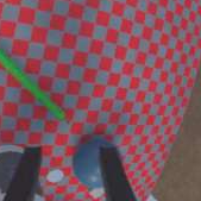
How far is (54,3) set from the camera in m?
0.21

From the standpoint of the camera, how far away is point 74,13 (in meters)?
0.23

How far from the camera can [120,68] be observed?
0.913 feet

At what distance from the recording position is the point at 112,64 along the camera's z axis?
0.27 m

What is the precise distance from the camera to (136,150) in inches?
13.64
